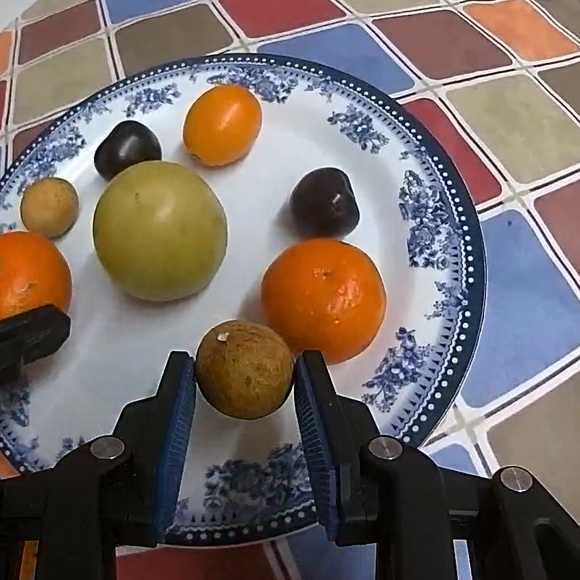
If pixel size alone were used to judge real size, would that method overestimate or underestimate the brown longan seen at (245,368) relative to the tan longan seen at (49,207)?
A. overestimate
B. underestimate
A. overestimate

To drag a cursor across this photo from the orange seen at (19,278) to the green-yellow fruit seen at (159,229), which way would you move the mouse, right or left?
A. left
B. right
B. right

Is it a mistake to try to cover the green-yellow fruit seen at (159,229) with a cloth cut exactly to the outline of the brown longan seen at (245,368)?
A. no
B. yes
B. yes

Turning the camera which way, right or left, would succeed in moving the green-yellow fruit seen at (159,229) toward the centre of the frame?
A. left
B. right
A. left

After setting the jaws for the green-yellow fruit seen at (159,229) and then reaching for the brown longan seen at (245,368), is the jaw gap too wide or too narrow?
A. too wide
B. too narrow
A. too wide

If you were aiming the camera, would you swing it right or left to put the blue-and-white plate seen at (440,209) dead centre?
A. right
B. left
A. right

